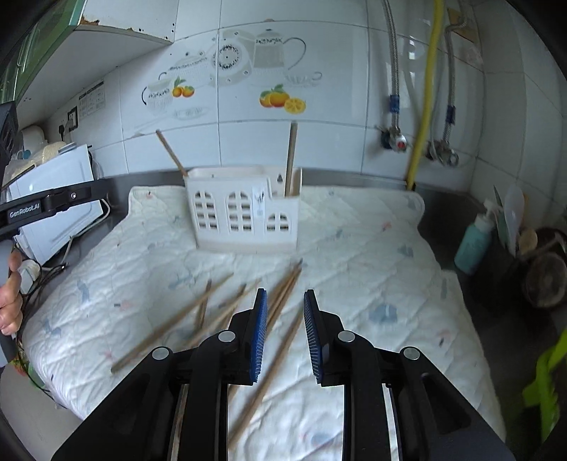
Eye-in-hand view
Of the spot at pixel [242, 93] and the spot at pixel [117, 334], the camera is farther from the spot at pixel [242, 93].
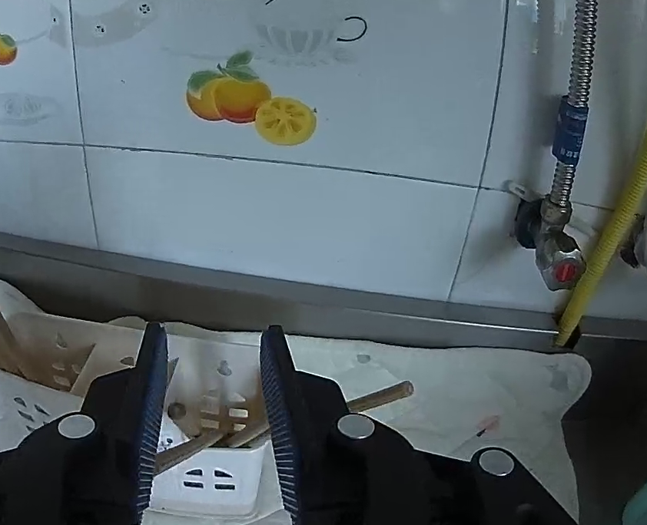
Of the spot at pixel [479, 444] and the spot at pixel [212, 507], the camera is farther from the spot at pixel [479, 444].
